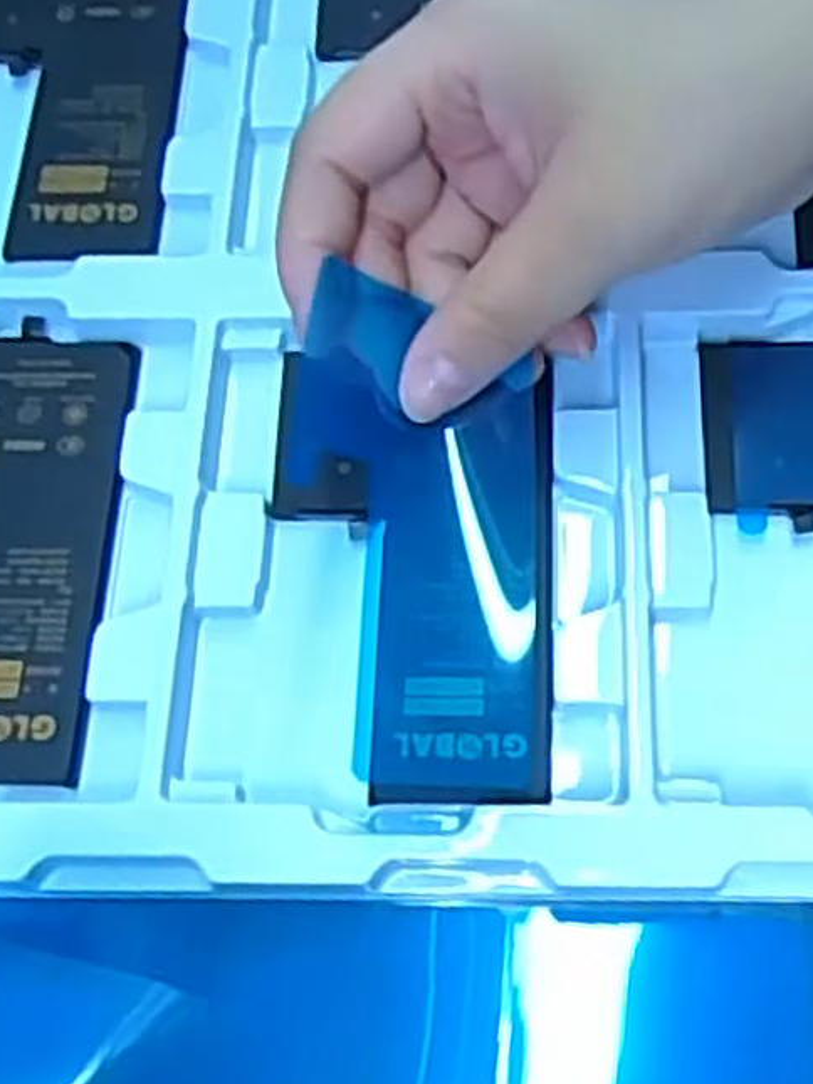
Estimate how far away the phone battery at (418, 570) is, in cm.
26.9
